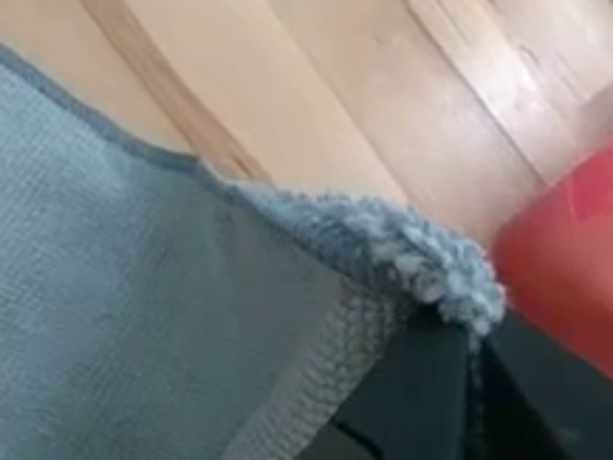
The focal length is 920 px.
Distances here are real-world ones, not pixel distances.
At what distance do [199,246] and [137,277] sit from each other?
19mm

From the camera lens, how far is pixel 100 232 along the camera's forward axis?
24.1cm

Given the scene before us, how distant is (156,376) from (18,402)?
0.03 meters

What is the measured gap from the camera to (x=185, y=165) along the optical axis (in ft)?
0.84

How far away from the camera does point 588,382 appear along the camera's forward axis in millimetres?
81

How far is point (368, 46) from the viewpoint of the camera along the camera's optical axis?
1.017 ft

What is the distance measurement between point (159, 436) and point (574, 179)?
0.14 metres

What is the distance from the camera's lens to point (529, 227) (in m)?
0.29

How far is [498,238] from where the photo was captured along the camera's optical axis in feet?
1.00

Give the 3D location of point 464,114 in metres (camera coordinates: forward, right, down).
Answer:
(0.319, 0.057, -0.041)

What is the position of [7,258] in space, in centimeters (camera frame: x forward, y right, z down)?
(22.7, -7.1, 0.6)

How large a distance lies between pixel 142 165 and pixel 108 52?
3.6cm

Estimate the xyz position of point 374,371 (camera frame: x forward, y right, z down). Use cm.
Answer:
(8.6, 0.7, 1.3)

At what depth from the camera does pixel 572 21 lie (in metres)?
0.37

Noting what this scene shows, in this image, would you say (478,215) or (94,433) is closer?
(94,433)

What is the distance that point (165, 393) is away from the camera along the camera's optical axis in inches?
9.14

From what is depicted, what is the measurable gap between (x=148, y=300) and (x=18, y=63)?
7.1 centimetres

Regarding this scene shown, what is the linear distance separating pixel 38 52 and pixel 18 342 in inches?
3.15

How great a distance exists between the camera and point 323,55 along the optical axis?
0.979ft
